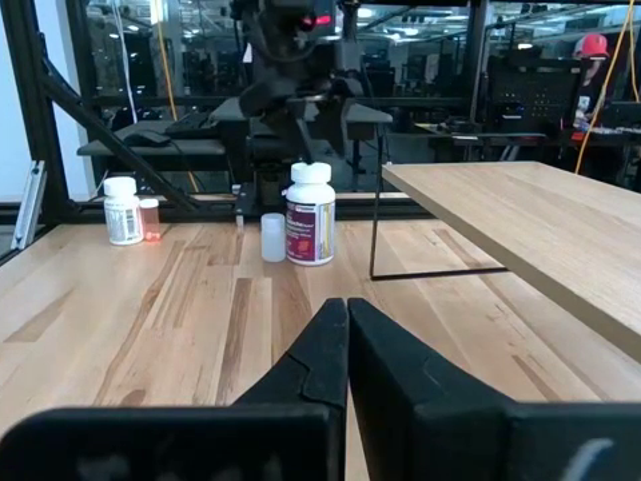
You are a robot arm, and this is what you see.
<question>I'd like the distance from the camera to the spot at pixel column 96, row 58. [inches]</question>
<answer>131.8 in</answer>
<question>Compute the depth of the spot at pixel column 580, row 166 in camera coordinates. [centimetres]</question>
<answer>258.3 cm</answer>
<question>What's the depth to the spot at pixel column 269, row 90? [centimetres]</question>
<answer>49.3 cm</answer>
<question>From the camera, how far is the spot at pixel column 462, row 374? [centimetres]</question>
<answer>6.6 cm</answer>
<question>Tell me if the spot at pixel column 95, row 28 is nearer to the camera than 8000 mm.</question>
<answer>Yes</answer>
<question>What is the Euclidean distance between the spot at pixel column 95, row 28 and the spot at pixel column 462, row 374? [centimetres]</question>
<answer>402.6 cm</answer>
